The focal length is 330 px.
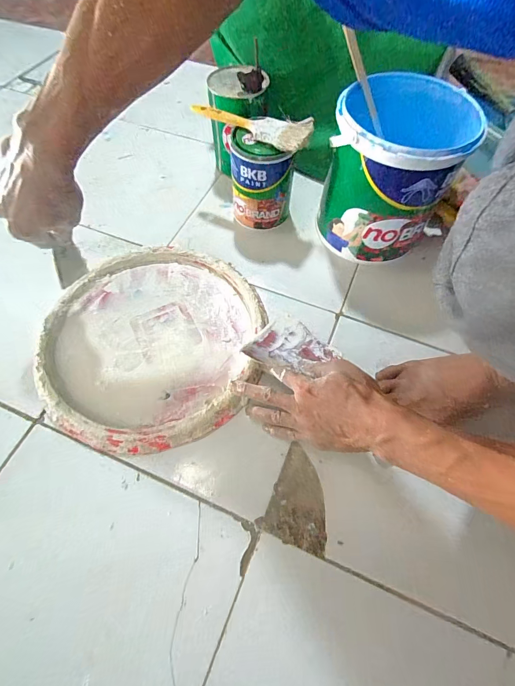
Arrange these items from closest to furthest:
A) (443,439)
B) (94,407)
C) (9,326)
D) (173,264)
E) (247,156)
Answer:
(443,439) < (94,407) < (247,156) < (173,264) < (9,326)

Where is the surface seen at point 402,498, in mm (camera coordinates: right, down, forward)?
(163, 174, 373)

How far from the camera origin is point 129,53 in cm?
25.9

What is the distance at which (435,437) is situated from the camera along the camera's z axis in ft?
0.902

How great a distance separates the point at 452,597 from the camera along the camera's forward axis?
330mm

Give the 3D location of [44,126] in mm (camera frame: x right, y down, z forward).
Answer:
(-180, -183, 282)

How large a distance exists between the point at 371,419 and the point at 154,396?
0.266 meters

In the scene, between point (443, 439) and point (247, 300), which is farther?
point (247, 300)

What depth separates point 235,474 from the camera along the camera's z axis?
0.435 meters

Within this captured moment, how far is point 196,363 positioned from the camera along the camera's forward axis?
1.489 ft

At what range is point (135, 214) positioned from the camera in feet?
1.928

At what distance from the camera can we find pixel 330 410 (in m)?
0.350

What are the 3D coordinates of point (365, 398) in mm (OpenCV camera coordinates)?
(106, 54, 328)

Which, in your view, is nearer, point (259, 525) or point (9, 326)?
point (259, 525)

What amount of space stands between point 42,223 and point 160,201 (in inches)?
11.98

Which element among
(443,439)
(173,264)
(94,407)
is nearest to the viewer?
(443,439)

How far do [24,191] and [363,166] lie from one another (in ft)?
1.226

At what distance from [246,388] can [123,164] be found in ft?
1.715

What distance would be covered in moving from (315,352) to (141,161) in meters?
0.517

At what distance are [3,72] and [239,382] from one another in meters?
1.357

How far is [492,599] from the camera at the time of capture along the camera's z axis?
331mm

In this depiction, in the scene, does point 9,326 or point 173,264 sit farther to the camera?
point 9,326

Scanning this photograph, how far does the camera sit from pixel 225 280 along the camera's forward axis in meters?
0.512
